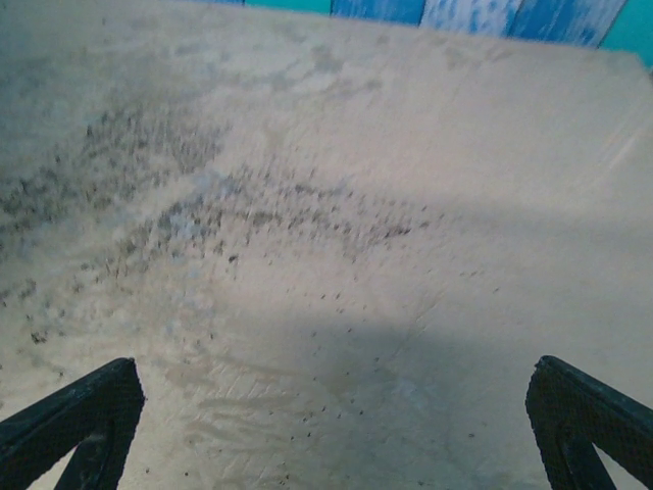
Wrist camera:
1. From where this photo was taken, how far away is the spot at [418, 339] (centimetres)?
20.2cm
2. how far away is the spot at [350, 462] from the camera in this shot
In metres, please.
0.166m
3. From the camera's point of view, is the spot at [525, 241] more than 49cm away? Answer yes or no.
No
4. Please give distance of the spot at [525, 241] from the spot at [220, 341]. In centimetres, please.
18.9cm
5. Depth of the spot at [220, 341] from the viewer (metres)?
0.195m
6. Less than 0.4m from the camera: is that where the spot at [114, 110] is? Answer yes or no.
Yes
